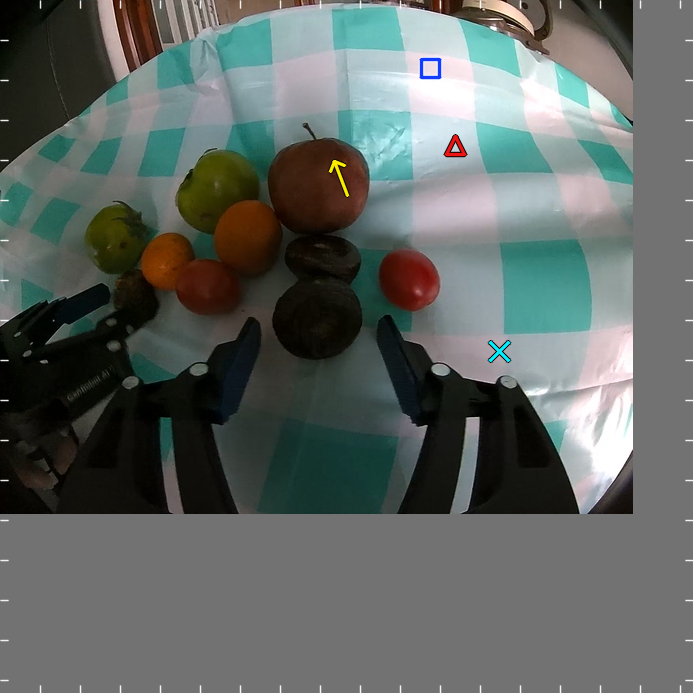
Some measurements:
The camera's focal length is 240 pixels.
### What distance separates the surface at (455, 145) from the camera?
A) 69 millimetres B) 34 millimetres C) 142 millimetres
C)

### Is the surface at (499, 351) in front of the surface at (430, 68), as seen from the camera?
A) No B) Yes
B)

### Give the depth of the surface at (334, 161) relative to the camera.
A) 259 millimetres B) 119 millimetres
B)

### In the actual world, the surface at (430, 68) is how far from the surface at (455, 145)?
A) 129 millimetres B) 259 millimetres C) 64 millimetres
C)

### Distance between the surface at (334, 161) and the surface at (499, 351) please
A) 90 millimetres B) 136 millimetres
B)

